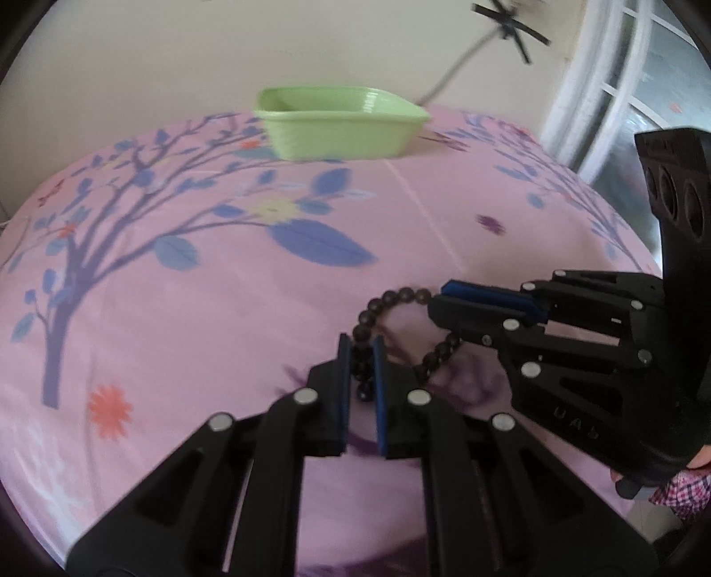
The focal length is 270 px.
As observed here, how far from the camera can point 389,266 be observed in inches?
6.50

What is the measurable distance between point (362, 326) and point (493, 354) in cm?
7.5

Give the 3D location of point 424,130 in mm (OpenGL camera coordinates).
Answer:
(97, 225, -357)

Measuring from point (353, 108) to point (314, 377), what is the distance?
1.190ft

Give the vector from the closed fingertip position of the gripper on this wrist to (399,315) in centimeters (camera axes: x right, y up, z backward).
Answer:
(2.2, 1.6, -1.4)

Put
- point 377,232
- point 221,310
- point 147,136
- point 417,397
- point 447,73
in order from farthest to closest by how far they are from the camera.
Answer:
point 447,73 → point 147,136 → point 377,232 → point 221,310 → point 417,397

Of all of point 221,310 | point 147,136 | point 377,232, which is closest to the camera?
point 221,310

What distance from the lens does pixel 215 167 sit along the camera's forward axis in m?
0.22

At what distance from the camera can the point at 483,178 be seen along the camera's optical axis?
273 millimetres

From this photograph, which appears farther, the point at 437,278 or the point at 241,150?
the point at 241,150

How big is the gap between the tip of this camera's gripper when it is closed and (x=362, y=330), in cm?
1.1

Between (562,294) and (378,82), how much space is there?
416 millimetres

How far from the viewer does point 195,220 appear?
0.17m

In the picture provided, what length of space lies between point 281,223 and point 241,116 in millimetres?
277

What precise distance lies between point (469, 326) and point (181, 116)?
44.8cm

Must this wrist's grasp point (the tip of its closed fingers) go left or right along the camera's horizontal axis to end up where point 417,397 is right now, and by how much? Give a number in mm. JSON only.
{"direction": "right", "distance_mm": 18}

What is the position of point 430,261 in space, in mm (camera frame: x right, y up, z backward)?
(46, 13, -173)

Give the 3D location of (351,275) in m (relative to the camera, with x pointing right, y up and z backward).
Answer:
(-0.004, 0.004, -0.157)

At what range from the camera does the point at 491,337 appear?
10.8 centimetres

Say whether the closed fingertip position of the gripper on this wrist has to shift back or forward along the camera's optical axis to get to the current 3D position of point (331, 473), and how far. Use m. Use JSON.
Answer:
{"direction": "back", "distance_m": 0.039}

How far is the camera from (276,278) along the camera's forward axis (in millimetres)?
148

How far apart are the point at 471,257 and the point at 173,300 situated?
7.62 inches

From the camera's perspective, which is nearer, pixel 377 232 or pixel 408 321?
pixel 408 321

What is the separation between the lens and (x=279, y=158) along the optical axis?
0.24m

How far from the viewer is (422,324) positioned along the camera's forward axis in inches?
5.62

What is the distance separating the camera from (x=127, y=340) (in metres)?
0.11

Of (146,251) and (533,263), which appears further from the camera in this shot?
(533,263)
